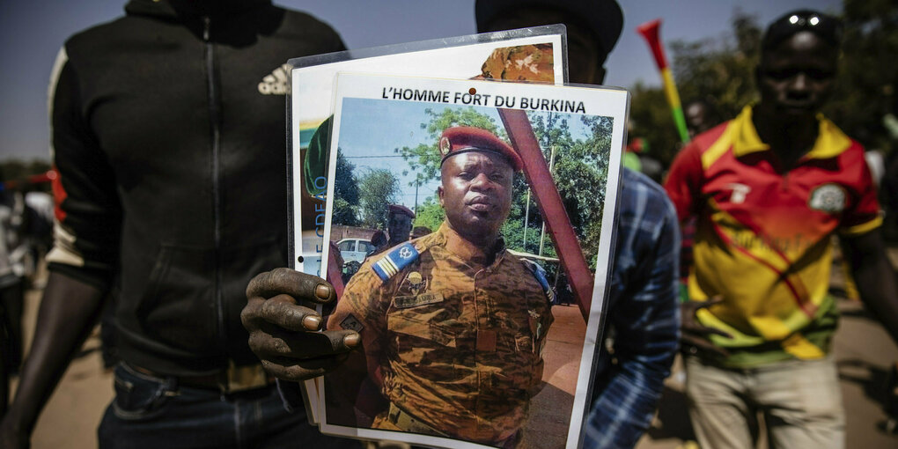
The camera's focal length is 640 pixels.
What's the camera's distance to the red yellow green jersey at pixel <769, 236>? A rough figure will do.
120 centimetres
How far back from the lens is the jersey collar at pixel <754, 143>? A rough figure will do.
124 centimetres
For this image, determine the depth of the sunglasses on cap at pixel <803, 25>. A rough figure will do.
121 centimetres
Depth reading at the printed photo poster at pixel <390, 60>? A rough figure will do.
57 centimetres
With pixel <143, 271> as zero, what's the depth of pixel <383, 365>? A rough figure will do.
-23 centimetres
